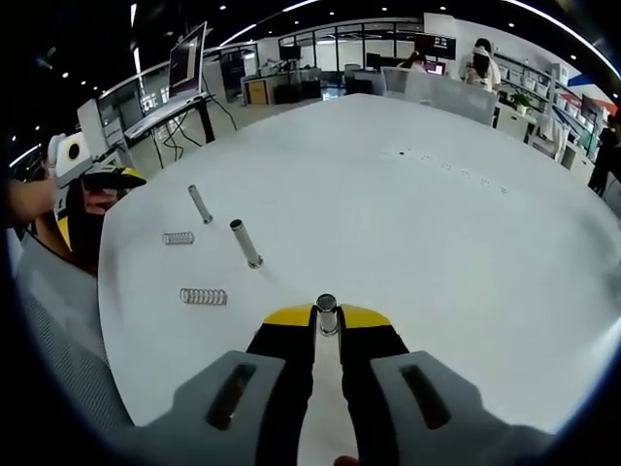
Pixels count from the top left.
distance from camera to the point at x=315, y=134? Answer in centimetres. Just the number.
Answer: 52.3
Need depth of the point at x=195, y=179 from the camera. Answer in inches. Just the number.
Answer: 15.0
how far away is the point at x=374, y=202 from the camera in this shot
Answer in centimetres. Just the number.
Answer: 27.8
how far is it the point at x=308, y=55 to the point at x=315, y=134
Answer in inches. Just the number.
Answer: 207.4
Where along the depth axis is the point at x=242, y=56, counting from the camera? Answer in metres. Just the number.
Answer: 3.580
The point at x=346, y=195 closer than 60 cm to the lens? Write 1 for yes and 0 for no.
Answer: 1
